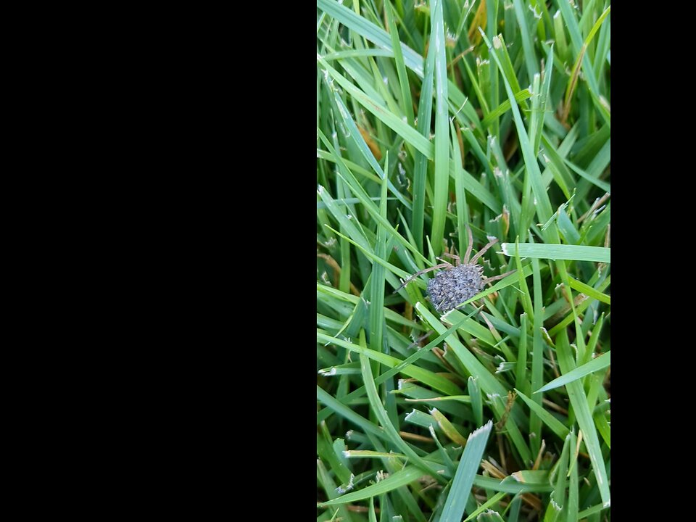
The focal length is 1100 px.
the grass blade near (560, 251), width
Report lengths in centimeters. Reply in plain English. -> 0.3 cm, roughly.
what is distance of the wide grass blade near (579, 372) to the camera
Report lengths in centimeters. Reply in plain English. -> Maybe 24.5 cm.
Along the viewing direction, how far away is the cut grass blade near (385, 419)? Report lengths in centimeters. Reply in plain English. -> It's 24.6 cm away.
